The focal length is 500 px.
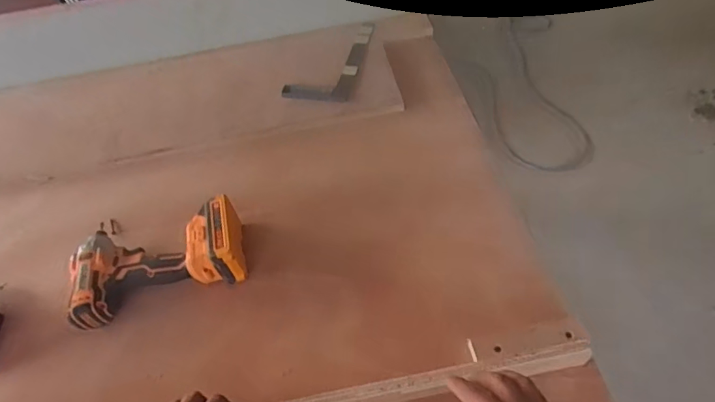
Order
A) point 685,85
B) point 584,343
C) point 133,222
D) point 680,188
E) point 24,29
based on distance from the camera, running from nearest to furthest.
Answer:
point 584,343 → point 133,222 → point 24,29 → point 680,188 → point 685,85

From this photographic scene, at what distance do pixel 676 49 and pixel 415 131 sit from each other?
1.900m

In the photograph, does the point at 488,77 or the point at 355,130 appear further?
the point at 488,77

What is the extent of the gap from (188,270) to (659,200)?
169.5 centimetres

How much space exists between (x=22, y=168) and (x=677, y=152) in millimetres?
2086

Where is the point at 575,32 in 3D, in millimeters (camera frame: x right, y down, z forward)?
(1018, -787, 2318)

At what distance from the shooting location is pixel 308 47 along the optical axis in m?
1.005

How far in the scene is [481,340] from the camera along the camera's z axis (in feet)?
1.975

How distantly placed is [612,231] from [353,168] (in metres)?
1.264

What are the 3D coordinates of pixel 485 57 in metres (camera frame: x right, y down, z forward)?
(0.607, -0.684, 2.363)

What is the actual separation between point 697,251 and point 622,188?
0.315 meters

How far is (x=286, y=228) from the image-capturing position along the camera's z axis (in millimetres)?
768

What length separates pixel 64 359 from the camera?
2.097 feet

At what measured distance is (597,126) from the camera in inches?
79.65

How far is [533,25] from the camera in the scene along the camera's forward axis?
8.190ft

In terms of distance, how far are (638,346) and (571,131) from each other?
35.31 inches

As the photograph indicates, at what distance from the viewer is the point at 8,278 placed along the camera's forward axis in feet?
2.453

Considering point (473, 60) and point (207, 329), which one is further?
point (473, 60)

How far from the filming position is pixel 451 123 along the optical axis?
828mm

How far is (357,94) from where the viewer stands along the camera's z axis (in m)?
0.912

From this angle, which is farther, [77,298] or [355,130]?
[355,130]

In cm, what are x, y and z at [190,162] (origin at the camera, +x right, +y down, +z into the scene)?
(-28.3, -6.6, 84.1)

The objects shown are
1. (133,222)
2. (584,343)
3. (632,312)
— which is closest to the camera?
(584,343)
